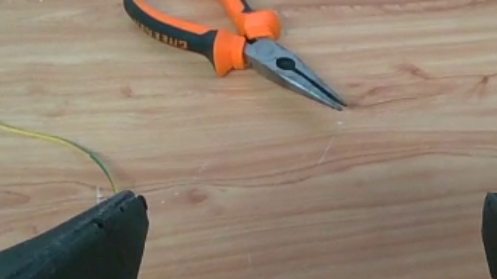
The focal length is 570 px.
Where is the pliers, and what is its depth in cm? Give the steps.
Pixel: (253, 47)
Opposite edges: (221, 75), (259, 10)
Size in the image = √((259 - 221)² + (75 - 10)²) = 75 px
Real size ≈ 4.2 cm
Distance from the camera = focal length × real size / size in the image = 570 × 4.2 / 75 = 31.9 cm
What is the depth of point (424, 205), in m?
0.268
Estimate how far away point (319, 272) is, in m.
0.245
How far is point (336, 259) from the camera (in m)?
0.249
